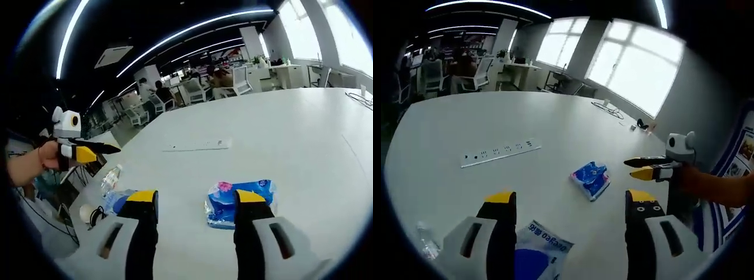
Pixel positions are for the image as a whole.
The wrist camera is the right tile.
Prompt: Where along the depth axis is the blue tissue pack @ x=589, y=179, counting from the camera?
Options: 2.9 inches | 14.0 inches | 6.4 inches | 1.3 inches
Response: 14.0 inches

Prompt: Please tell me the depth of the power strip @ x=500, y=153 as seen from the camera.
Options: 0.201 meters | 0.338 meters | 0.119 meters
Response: 0.338 meters

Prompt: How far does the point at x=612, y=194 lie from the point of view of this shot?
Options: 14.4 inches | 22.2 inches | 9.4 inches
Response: 14.4 inches

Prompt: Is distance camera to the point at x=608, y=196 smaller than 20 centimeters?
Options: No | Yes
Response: No

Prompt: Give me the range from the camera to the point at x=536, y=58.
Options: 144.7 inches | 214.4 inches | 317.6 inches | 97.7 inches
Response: 144.7 inches

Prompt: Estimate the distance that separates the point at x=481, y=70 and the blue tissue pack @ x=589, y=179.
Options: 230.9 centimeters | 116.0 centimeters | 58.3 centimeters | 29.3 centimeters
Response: 230.9 centimeters

